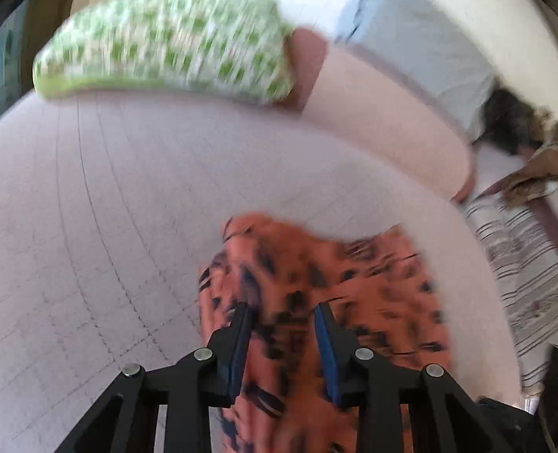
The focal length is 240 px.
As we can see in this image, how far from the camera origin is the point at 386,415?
0.046 meters

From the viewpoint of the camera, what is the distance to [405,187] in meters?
0.521

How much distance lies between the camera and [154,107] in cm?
31.8

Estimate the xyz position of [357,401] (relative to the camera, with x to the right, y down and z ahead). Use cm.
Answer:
(2.6, 5.8, 6.2)

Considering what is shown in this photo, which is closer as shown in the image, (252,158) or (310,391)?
(310,391)

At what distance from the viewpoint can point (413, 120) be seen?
23.14 inches

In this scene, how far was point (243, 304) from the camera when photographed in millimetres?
115

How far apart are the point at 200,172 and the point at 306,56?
465mm

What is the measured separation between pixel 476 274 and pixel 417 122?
46.4 cm

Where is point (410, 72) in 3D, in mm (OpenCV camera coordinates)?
(420, -514, 579)

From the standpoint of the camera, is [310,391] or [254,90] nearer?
[310,391]

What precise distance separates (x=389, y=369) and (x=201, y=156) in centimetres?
29.0

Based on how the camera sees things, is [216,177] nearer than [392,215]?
Yes

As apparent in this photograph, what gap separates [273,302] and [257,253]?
0.106ft

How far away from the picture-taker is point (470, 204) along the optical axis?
68.7 cm

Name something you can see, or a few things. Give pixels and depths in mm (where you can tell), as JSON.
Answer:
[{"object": "pink bolster", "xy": [384, 115], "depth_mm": 571}, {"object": "striped cloth", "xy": [529, 275]}, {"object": "brown crumpled garment", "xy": [545, 166]}]

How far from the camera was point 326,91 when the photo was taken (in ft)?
1.734

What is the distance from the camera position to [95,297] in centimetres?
12.7
